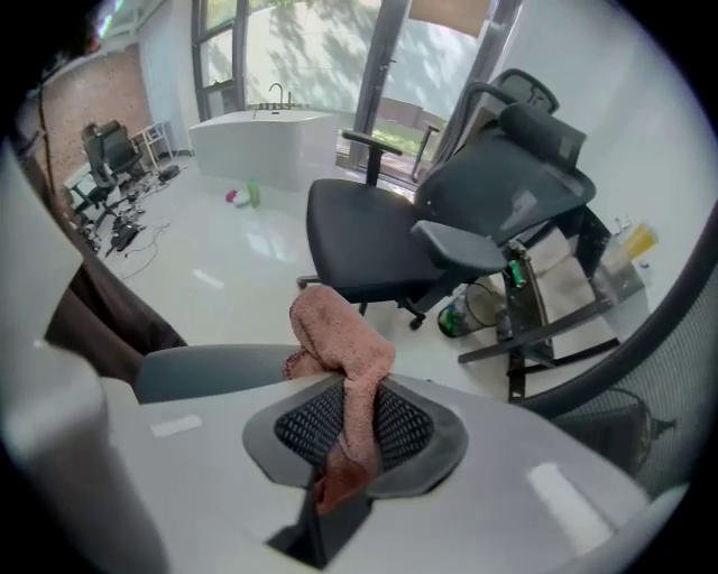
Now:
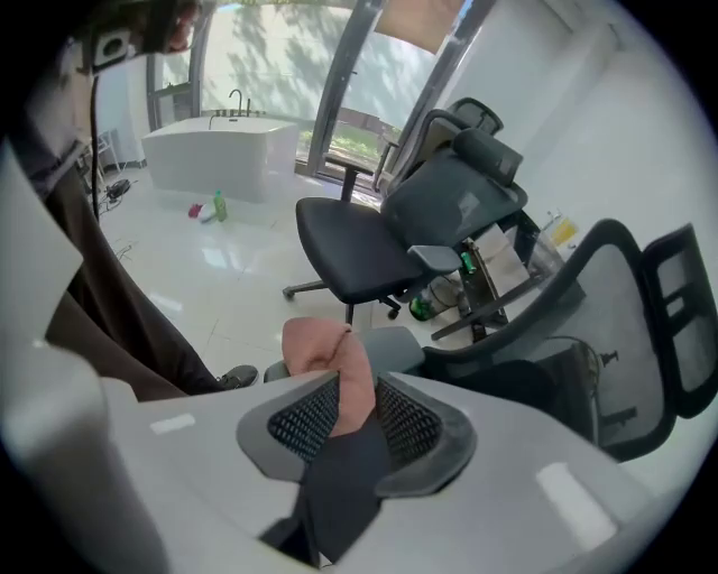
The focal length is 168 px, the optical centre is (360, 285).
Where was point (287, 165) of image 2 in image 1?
[327, 157]
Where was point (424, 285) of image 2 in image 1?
[447, 290]
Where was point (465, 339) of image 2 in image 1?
[498, 369]
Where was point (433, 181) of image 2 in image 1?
[476, 165]
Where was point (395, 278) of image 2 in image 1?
[408, 277]
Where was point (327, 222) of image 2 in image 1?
[341, 206]
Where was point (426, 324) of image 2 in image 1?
[455, 342]
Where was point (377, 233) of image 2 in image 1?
[401, 223]
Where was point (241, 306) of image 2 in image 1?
[255, 289]
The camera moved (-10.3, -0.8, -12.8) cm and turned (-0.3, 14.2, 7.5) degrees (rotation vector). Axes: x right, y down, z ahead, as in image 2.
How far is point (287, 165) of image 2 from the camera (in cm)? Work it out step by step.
Match in image 1: (327, 157)
Lens distortion: too large to triangulate
Depth by eye ≈ 141.5 cm
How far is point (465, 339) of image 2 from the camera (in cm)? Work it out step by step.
Match in image 1: (498, 369)
Lens distortion: too large to triangulate
Depth by eye ≈ 118.8 cm
